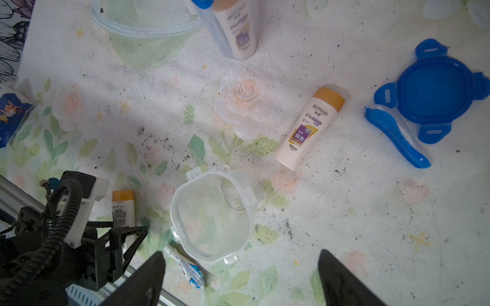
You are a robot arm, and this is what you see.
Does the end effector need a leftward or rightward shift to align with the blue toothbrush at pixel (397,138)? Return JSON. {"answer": "right"}
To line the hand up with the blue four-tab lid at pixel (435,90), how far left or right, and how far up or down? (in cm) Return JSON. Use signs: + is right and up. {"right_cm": 26.1, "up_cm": 6.3}
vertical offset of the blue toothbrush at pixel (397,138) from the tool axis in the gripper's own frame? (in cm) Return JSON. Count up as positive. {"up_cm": 0.7}
